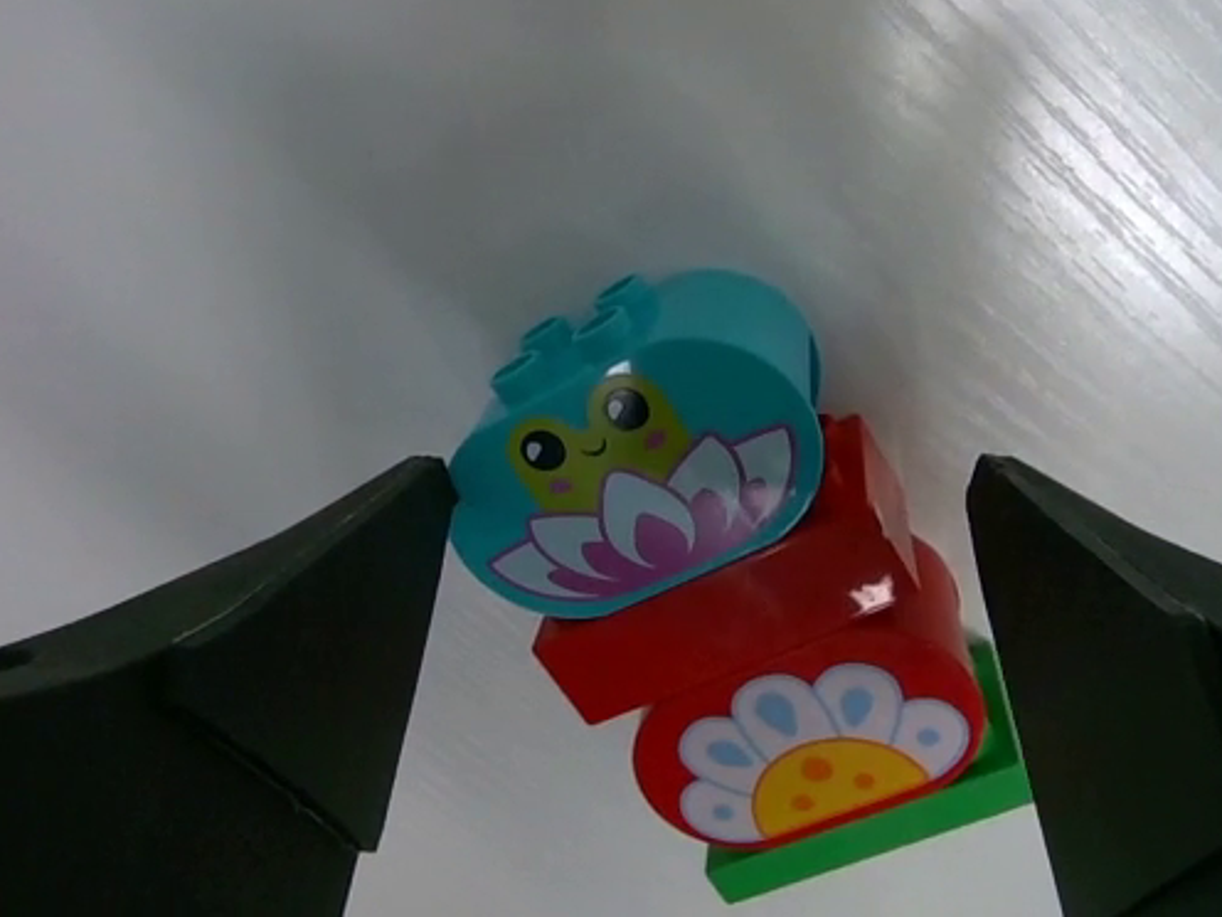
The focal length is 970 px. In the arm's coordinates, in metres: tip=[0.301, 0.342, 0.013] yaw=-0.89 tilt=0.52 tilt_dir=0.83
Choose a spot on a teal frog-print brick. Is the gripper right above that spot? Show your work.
Teal frog-print brick: pixel (631, 437)
Where the gripper would land: (706, 478)
Offset right in the image: about -0.010 m
Offset up in the image: about 0.010 m
Image right, in the arm's axes = (cos(yaw), sin(yaw)) = (cos(-0.89), sin(-0.89)) = (0.629, -0.777)
Image up, in the arm's axes = (-sin(yaw), cos(yaw)) = (0.777, 0.629)
Move = offset right * image right + offset up * image up = -0.010 * (0.629, -0.777) + 0.010 * (0.777, 0.629) = (0.001, 0.014) m
Target = tip + move = (0.301, 0.342) + (0.001, 0.014) = (0.302, 0.356) m
Distance to move = sqrt(0.001^2 + 0.014^2) = 0.014 m
Lined up (within 0.02 m)? 0.014 < 0.02, so yes
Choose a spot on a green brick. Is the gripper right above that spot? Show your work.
Green brick: pixel (880, 849)
Where the gripper would land: (706, 478)
Offset right in the image: about 0.031 m
Offset up in the image: about -0.075 m
Image right, in the arm's axes = (cos(yaw), sin(yaw)) = (cos(-0.89), sin(-0.89)) = (0.629, -0.777)
Image up, in the arm's axes = (-sin(yaw), cos(yaw)) = (0.777, 0.629)
Move = offset right * image right + offset up * image up = 0.031 * (0.629, -0.777) + (-0.075) * (0.777, 0.629) = (-0.039, -0.071) m
Target = tip + move = (0.301, 0.342) + (-0.039, -0.071) = (0.262, 0.271) m
Distance to move = sqrt((-0.039)^2 + (-0.071)^2) = 0.081 m
Lined up (within 0.02 m)? 0.081 >= 0.02, so no
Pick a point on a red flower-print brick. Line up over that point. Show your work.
Red flower-print brick: pixel (819, 730)
Where the gripper would land: (706, 478)
Offset right in the image: about 0.018 m
Offset up in the image: about -0.044 m
Image right, in the arm's axes = (cos(yaw), sin(yaw)) = (cos(-0.89), sin(-0.89)) = (0.629, -0.777)
Image up, in the arm's axes = (-sin(yaw), cos(yaw)) = (0.777, 0.629)
Move = offset right * image right + offset up * image up = 0.018 * (0.629, -0.777) + (-0.044) * (0.777, 0.629) = (-0.023, -0.042) m
Target = tip + move = (0.301, 0.342) + (-0.023, -0.042) = (0.278, 0.300) m
Distance to move = sqrt((-0.023)^2 + (-0.042)^2) = 0.048 m
Lined up before the move (within 0.02 m)? 0.048 >= 0.02, so no
